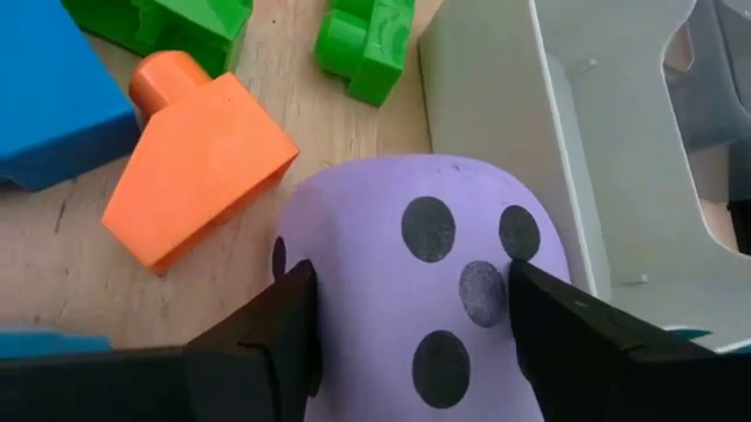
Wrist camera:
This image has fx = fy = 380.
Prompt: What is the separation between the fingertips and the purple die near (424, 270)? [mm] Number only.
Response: 18

